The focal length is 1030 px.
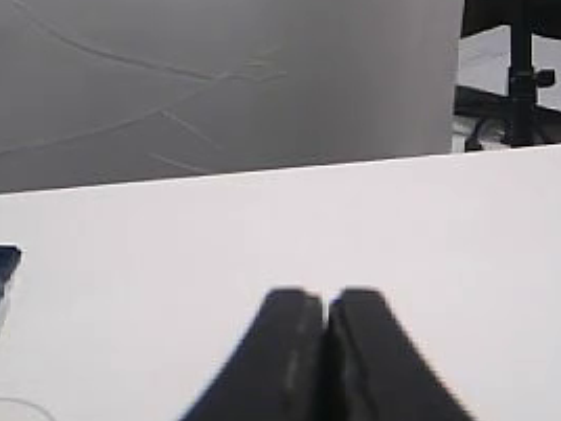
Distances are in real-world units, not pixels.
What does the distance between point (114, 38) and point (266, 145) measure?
201 mm

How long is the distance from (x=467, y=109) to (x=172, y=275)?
2.047ft

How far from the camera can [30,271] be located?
2.181 feet

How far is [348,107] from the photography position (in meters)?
1.084

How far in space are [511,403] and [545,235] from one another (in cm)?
17.2

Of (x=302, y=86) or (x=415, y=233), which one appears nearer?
(x=415, y=233)

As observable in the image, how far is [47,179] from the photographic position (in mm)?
1150

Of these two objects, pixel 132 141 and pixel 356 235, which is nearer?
pixel 356 235

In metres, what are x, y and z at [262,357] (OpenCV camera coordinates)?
(-0.002, 0.014, 0.100)

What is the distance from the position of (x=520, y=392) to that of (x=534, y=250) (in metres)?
0.145

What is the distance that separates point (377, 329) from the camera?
107mm

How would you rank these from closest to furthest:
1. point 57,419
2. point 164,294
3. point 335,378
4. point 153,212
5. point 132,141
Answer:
1. point 335,378
2. point 57,419
3. point 164,294
4. point 153,212
5. point 132,141

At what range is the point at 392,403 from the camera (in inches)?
3.54

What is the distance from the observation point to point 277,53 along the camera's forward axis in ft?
3.532

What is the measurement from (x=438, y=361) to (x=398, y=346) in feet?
1.454

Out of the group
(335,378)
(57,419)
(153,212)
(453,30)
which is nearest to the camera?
(335,378)

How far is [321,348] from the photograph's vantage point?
0.102 meters

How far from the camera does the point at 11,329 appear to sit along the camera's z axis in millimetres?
604

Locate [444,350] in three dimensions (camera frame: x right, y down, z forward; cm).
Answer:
(8.5, 7.2, 54.0)

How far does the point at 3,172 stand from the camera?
44.97 inches

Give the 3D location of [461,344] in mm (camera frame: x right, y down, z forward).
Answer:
(95, 70, 544)

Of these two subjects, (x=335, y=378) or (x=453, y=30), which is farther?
(x=453, y=30)

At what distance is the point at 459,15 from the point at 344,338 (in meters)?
0.926
